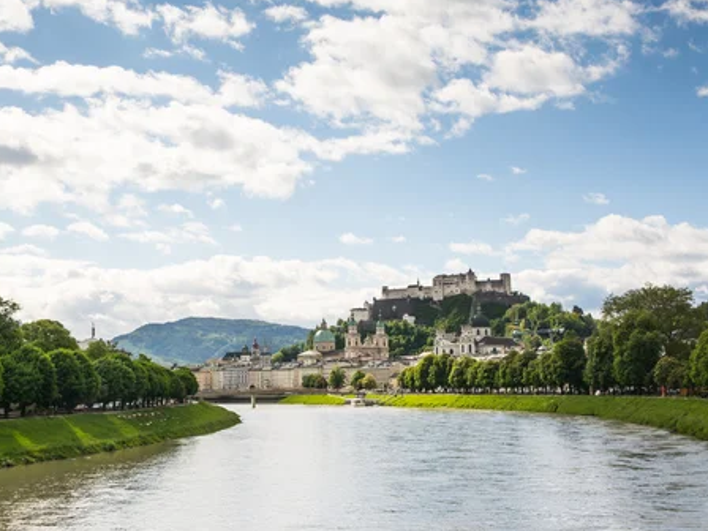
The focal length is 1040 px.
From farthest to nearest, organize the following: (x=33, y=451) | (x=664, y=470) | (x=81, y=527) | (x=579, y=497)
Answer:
(x=33, y=451) → (x=664, y=470) → (x=579, y=497) → (x=81, y=527)

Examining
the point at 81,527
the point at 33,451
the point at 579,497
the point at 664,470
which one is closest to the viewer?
the point at 81,527

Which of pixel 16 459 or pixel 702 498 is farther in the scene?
pixel 16 459

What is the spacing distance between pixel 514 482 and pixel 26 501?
24286mm

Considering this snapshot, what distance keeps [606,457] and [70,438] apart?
39.5 metres

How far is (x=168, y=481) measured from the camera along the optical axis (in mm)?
57017

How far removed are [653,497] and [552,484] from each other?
690 cm

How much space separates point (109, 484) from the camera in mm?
55456

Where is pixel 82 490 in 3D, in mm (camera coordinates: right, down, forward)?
(-13758, 11436, 52302)

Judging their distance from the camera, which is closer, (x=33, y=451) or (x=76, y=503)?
(x=76, y=503)

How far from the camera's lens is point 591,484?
52.4 metres

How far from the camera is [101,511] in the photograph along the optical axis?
44.6 meters

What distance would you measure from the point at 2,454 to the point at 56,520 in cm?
2643

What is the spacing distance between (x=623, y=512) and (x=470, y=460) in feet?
80.5

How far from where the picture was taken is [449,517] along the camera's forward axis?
42360 millimetres

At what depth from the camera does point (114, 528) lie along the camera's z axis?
39.9 m

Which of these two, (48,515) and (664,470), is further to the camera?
(664,470)

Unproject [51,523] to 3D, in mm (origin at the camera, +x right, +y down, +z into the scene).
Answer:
(-12012, 10260, 40838)

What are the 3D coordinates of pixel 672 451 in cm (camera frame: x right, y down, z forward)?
(2083, 1216, 6910)

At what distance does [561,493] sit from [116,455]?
3874cm

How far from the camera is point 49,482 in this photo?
55.9m

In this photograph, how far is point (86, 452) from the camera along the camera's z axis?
251 feet

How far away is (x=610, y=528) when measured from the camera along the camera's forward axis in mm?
39068
